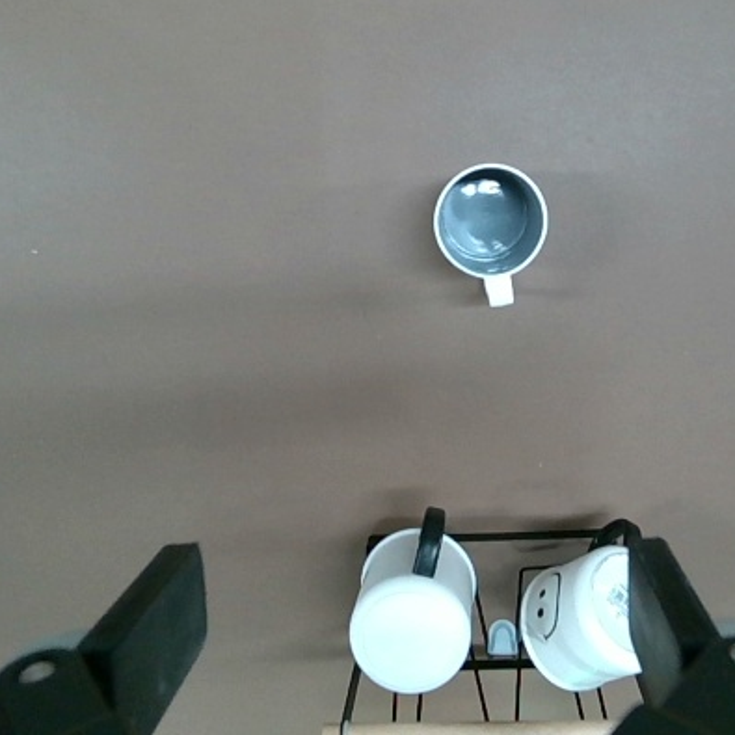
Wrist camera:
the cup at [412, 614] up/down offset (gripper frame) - down 19.4 centimeters
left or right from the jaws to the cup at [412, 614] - left
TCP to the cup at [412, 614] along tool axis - 29.8 centimeters
